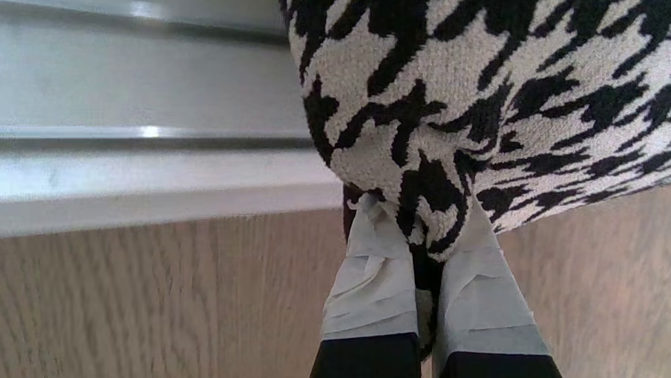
Input: How far away does the spot at pixel [106, 46] sit from the point where this was shot? Answer in mm.
Output: 172 mm
Input: How far away does the spot at pixel [597, 277] sit from the point where this was shot? Answer in mm.
Output: 466 mm
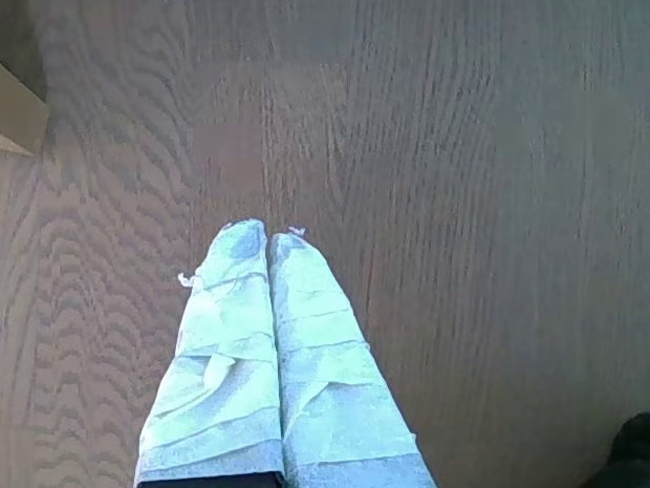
Input: How far away does the spot at pixel [517, 451] sit from the point where this was shot? Answer in mm.
Output: 613 mm
Input: How far away does the spot at pixel [569, 26] sit from the point where this was shot? Answer in mm.
Output: 637 mm
